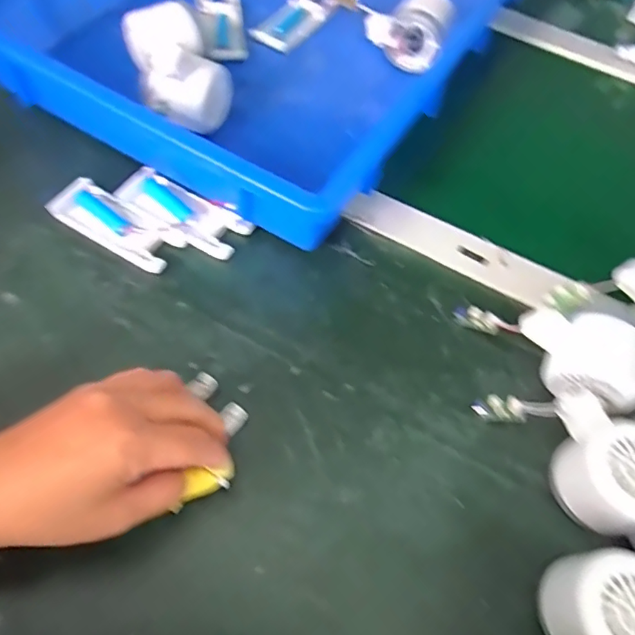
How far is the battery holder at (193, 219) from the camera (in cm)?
41.7
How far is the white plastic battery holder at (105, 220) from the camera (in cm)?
40.6
